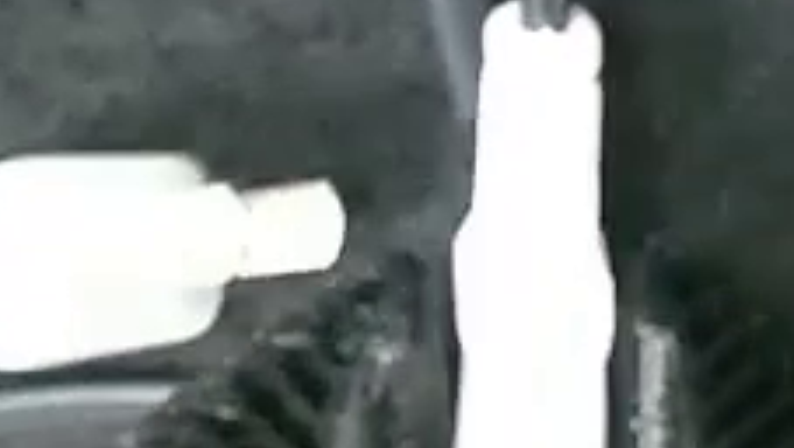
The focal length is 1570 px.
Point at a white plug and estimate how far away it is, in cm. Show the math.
Position in the image: (64, 257)
Edges: (5, 163), (39, 364)
Size in the image = √((39 - 5)² + (364 - 163)²) = 204 px
Actual size ≈ 1.5 cm
Depth = focal length · actual size / size in the image = 1570 · 1.5 / 204 = 11.5 cm
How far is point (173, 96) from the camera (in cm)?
11.9
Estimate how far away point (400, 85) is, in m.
0.117
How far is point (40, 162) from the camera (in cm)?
11.4
